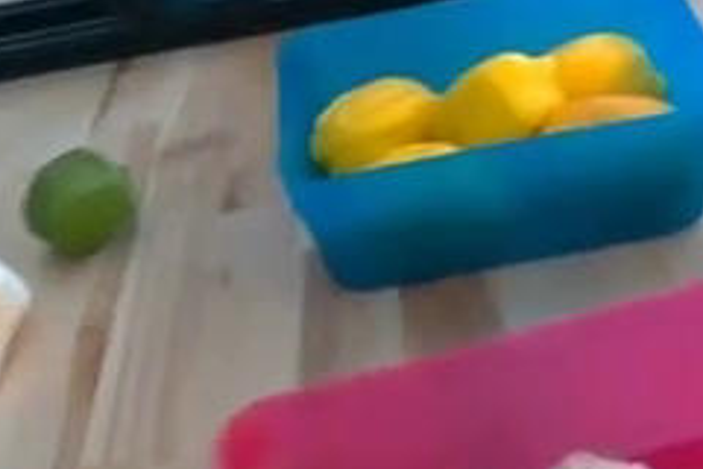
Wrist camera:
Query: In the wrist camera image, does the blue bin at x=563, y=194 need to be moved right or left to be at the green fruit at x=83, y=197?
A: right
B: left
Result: B
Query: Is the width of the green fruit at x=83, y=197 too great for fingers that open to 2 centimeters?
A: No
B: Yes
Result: B
